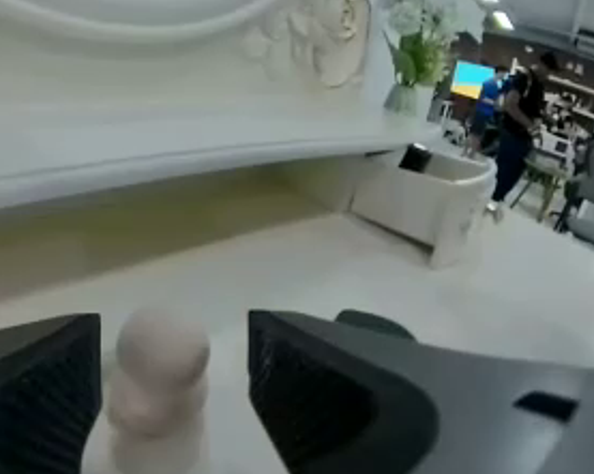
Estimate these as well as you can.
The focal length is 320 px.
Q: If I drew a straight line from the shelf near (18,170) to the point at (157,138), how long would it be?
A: 7.4cm
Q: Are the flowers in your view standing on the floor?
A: No, they're up on the white furniture.
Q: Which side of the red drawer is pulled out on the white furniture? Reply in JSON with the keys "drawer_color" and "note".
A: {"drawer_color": "white", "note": "The open drawer is white, not red; it is on the right side of the furniture."}
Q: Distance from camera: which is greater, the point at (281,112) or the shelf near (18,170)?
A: The point at (281,112)
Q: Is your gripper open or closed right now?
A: Your gripper is open, with a gap between its two black fingers.
